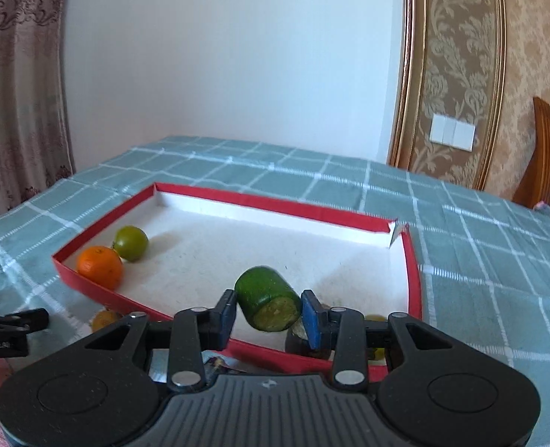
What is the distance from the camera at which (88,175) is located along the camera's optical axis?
47.4 centimetres

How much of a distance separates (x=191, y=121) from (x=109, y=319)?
835mm

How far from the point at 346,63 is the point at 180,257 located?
784mm

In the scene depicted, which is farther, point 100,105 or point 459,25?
point 100,105

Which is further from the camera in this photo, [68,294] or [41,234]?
[41,234]

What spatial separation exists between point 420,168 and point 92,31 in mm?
1279

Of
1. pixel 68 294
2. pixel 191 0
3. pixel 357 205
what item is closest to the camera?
pixel 68 294

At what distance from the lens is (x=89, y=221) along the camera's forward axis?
0.326m

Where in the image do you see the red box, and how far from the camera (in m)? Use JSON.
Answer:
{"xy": [85, 283], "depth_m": 0.191}

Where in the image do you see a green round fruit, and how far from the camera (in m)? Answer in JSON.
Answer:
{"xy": [131, 243], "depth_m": 0.247}

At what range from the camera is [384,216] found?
389 millimetres

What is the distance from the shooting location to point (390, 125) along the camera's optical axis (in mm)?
774

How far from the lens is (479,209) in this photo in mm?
443

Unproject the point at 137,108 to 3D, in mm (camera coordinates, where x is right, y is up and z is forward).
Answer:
(-486, 413, 852)

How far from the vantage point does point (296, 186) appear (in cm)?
46.2

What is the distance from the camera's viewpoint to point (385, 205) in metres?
0.419

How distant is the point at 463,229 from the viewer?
1.222 ft

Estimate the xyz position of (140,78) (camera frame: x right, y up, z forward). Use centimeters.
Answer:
(-46.6, 51.1, 79.9)
